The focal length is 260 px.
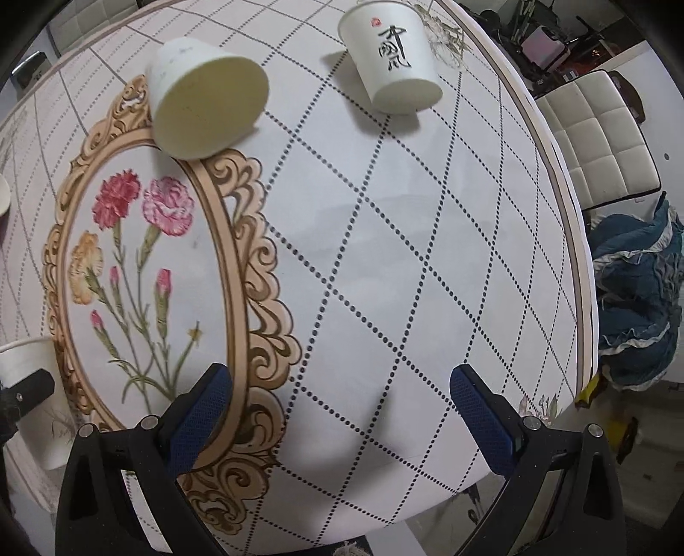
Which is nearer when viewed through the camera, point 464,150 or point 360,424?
point 360,424

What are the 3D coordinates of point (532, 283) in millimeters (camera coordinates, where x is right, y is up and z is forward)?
(176, 7, 196)

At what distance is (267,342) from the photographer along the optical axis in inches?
5.92

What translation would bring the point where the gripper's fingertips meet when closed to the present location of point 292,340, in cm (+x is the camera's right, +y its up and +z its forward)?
(-2.9, 0.7, 2.4)

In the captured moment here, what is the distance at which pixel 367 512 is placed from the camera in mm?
161

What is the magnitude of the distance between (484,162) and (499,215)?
0.050 metres

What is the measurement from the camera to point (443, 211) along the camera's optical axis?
17.6cm

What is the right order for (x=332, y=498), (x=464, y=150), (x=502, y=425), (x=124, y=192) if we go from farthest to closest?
(x=464, y=150) > (x=332, y=498) > (x=124, y=192) > (x=502, y=425)

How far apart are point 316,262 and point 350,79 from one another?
158 millimetres

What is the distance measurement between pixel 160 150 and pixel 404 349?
22.3cm

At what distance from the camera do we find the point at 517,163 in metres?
0.198

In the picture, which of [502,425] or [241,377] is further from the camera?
[241,377]

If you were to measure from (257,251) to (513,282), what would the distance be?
202 millimetres

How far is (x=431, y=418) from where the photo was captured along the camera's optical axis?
172 mm

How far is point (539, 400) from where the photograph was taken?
199 mm

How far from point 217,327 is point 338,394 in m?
0.086

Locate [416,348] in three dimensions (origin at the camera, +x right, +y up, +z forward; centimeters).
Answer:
(5.1, -3.9, 17.0)

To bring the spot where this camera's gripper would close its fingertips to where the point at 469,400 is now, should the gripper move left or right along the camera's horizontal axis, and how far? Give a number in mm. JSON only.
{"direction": "right", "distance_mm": 52}

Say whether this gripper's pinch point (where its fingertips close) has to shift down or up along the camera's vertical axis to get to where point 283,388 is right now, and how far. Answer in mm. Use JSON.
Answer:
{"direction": "down", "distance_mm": 23}

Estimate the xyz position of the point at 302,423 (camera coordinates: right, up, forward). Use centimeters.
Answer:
(-2.4, -8.5, 15.3)

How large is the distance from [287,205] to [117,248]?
0.125 metres

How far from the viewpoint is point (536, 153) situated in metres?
0.208

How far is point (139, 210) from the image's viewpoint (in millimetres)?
133

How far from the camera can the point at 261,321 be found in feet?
0.492

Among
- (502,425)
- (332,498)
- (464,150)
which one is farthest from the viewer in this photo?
(464,150)

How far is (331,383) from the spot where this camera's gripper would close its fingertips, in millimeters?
36

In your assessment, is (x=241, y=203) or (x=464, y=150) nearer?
(x=241, y=203)
